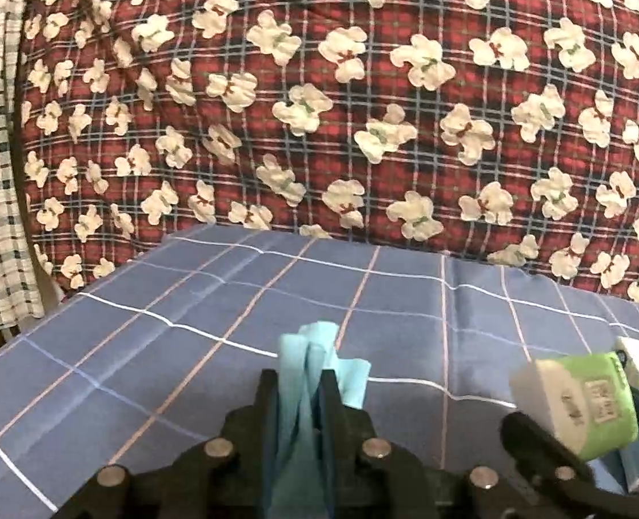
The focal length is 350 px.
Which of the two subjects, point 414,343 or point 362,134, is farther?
point 362,134

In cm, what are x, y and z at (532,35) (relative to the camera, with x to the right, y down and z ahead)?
(26.4, -28.1, 30.3)

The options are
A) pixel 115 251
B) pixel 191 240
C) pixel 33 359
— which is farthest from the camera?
pixel 115 251

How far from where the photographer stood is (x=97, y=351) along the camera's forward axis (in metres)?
0.23

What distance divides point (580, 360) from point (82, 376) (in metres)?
0.31

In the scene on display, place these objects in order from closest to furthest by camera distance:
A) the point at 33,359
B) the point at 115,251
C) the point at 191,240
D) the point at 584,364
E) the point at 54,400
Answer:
the point at 584,364
the point at 54,400
the point at 33,359
the point at 191,240
the point at 115,251

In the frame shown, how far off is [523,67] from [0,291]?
103.5cm

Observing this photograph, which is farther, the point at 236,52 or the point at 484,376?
the point at 236,52

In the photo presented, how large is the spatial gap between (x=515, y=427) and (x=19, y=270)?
0.89 meters

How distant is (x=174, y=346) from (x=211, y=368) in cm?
4.1

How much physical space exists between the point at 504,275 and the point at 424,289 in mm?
140

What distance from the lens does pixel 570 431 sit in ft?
0.32

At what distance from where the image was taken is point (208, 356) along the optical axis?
0.25 m

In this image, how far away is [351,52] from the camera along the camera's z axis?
1.226 feet

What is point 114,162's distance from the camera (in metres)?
0.55

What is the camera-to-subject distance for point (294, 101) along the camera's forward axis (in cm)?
42.0

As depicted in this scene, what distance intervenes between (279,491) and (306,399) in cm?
3.0

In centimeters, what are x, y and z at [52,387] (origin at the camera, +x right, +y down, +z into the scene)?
(-19.4, 8.9, 18.7)

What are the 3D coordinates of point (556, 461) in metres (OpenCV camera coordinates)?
(0.083, 0.066, 0.084)

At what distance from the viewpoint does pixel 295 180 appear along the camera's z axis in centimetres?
47.4

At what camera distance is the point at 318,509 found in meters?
0.08

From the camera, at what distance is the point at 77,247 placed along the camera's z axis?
2.005 ft

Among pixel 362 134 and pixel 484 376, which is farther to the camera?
pixel 362 134
